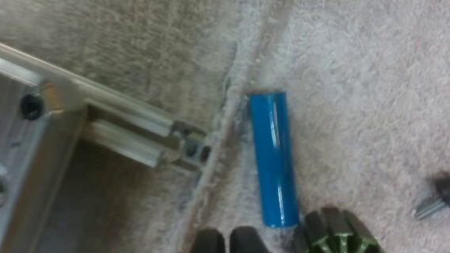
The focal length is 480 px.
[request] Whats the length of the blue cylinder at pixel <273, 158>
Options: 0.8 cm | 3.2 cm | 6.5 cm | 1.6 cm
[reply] 6.5 cm
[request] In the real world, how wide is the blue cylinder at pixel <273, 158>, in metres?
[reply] 0.017 m
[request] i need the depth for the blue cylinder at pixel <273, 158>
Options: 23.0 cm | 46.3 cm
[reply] 23.0 cm
